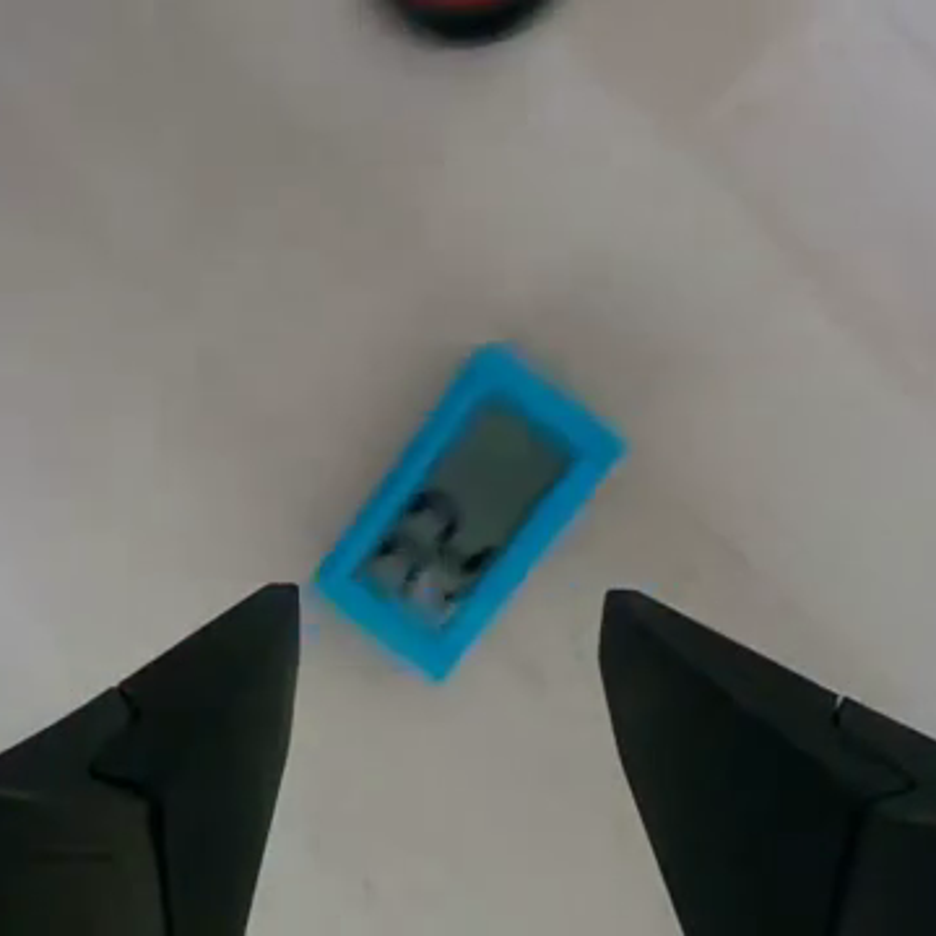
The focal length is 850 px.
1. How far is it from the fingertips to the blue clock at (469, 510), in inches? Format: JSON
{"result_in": 2.5}
